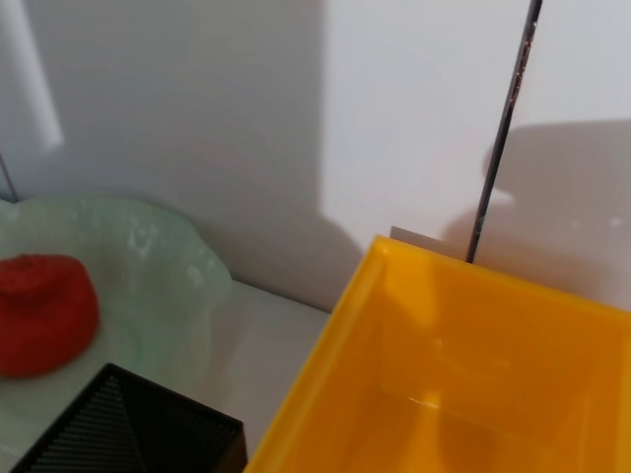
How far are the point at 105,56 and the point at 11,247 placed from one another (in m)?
0.159

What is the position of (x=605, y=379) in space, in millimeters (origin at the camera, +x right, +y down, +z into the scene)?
(147, 74, 313)

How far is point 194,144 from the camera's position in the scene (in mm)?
404

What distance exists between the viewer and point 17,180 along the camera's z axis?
0.513 metres

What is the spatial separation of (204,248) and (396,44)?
0.202 m

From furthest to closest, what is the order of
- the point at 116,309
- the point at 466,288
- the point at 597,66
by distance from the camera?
the point at 116,309 → the point at 466,288 → the point at 597,66

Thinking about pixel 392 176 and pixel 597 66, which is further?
pixel 392 176

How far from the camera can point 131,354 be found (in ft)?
1.336

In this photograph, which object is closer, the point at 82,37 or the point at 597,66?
the point at 597,66

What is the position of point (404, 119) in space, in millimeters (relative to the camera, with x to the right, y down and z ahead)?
(45, -65, 328)

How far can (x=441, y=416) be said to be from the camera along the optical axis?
15.16 inches

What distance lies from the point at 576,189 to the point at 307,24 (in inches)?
6.53

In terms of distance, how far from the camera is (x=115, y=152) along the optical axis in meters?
0.442

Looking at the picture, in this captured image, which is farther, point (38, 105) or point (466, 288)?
point (38, 105)

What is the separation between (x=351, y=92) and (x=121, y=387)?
0.192 meters

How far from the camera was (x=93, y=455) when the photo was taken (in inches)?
10.56

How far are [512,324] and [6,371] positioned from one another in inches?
12.10

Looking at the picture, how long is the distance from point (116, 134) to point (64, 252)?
99 millimetres

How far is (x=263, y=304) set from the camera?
0.448 metres

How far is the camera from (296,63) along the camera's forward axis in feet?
1.093

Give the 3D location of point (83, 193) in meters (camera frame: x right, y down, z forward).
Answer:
(-0.193, -0.036, 0.486)

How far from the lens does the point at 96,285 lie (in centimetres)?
44.5

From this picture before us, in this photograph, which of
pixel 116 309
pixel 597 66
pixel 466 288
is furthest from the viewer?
pixel 116 309
